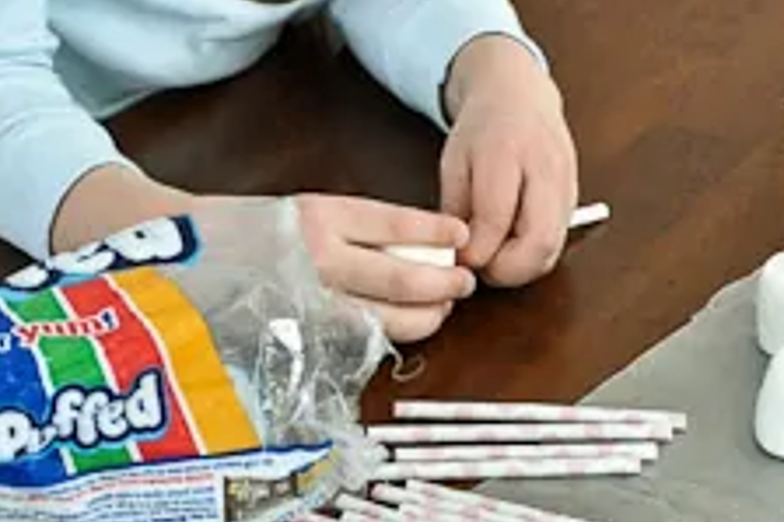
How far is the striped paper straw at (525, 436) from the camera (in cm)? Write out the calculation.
Edge pixels: (367, 433), (684, 433)
Physical size ≈ 11.0 cm
Apparent size = 684 − 367 = 317 px
Focal length ≈ 2770 px
Distance = focal length × physical size / apparent size = 2770 × 11.0 / 317 = 96.1 cm
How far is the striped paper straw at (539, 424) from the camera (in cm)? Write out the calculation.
Edge pixels: (393, 418), (685, 424)
Physical size ≈ 10.3 cm
Apparent size = √((685 − 393)² + (424 − 418)²) = 292 px
Distance = focal length × physical size / apparent size = 2770 × 10.3 / 292 = 97.7 cm
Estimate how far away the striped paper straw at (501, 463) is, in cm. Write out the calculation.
Edge pixels: (377, 465), (656, 460)
Physical size ≈ 9.6 cm
Apparent size = √((656 − 377)² + (465 − 460)²) = 279 px
Distance = focal length × physical size / apparent size = 2770 × 9.6 / 279 = 95.3 cm
